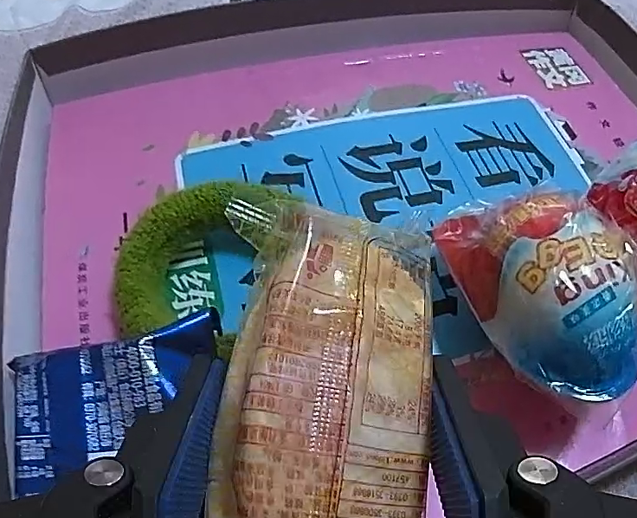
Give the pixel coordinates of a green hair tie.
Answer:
[154, 262]

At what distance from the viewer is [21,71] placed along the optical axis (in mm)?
200

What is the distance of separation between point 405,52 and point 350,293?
0.187 meters

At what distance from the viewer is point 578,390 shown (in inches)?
5.13

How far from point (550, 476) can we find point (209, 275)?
13.4 cm

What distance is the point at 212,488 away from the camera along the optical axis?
91 mm

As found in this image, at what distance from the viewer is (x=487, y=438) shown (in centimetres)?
8.8

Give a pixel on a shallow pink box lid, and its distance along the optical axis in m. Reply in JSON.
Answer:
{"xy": [93, 158], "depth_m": 0.210}

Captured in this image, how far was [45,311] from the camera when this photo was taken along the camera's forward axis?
17.1cm

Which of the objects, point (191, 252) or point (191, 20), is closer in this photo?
point (191, 252)

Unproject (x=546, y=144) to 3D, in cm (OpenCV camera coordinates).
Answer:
(10.3, -5.1, 22.1)

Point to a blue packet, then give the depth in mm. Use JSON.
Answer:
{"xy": [76, 409], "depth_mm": 123}

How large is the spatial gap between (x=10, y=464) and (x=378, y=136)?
0.182 m

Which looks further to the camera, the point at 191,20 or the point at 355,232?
the point at 191,20

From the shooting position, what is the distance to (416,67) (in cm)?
24.6

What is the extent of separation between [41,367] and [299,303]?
79mm

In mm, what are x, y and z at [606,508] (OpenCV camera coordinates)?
(46, 41, 70)

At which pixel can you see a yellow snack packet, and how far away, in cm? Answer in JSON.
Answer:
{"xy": [327, 417], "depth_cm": 9.4}

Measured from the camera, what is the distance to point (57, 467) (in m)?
0.116

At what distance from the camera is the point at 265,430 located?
0.295 feet
